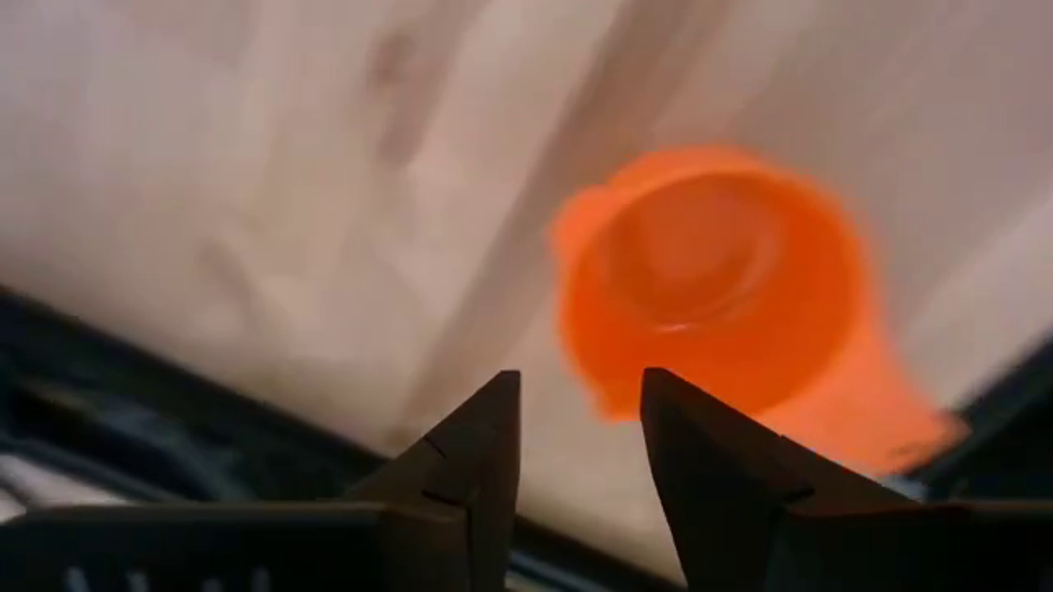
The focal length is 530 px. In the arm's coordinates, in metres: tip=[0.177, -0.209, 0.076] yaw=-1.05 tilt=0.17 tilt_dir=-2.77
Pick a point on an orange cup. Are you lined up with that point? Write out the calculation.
Orange cup: at (723, 296)
Going straight down, the gripper lands at: (572, 297)
Gap right in the image ≈ 0.053 m
Gap up in the image ≈ -0.018 m
Image right, in the arm's axes = (cos(yaw), sin(yaw)) = (cos(-1.05), sin(-1.05)) = (0.498, -0.867)
Image up, in the arm's axes = (-sin(yaw), cos(yaw)) = (0.867, 0.498)
Move = gap right × image right + gap up × image up = 0.053 × (0.498, -0.867) + (-0.018) × (0.867, 0.498) = (0.011, -0.055) m
New position = tip + move = (0.177, -0.209) + (0.011, -0.055) = (0.188, -0.264) m
Distance to move = √(0.011² + (-0.055)²) = 0.056 m
Lined up (within 0.02 m)? 0.056 ≥ 0.02, so no
